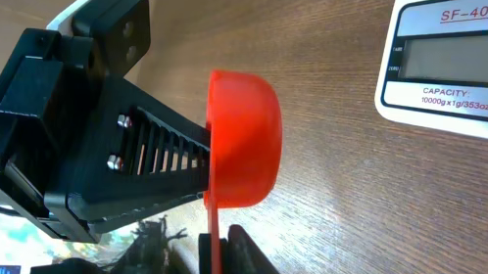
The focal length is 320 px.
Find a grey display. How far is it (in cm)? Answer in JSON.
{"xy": [464, 59], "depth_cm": 14.4}
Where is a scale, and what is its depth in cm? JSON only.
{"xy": [445, 88], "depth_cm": 15.0}
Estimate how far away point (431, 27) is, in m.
0.16
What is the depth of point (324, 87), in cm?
24.3
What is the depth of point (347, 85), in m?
0.22
